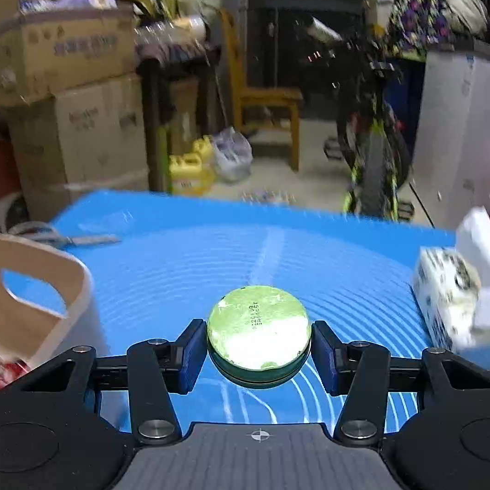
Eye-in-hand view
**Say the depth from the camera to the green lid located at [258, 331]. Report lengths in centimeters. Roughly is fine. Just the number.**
13

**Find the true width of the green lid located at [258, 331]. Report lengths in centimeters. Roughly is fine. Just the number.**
4

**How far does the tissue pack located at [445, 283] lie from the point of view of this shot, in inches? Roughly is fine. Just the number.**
11

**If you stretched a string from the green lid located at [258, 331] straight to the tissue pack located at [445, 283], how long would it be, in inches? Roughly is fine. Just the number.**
9

